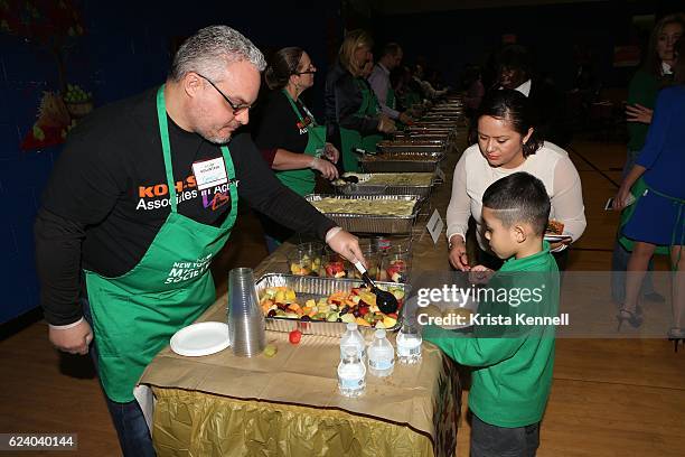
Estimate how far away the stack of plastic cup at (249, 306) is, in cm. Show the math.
Edges: (240, 267), (249, 357)
Real span ≈ 26.2 cm
Span in pixels = √((249 − 240)² + (357 − 267)²) = 90 px
Focal length ≈ 490 px
Distance = focal length × real span ÷ span in pixels = 490 × 26.2 ÷ 90 = 142.6 cm
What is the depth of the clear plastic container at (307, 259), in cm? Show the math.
Edges: (288, 259), (322, 259)
Real span ≈ 13.9 cm
Span in pixels = 322 − 288 = 34 px
Distance = focal length × real span ÷ span in pixels = 490 × 13.9 ÷ 34 = 200.3 cm
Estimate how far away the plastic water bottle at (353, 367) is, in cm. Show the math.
Edges: (351, 345), (351, 397)
Real span ≈ 13.6 cm
Span in pixels = 397 − 345 = 52 px
Distance = focal length × real span ÷ span in pixels = 490 × 13.6 ÷ 52 = 128.2 cm
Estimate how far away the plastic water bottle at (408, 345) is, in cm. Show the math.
Edges: (408, 323), (408, 364)
Real span ≈ 11.6 cm
Span in pixels = 364 − 323 = 41 px
Distance = focal length × real span ÷ span in pixels = 490 × 11.6 ÷ 41 = 138.6 cm
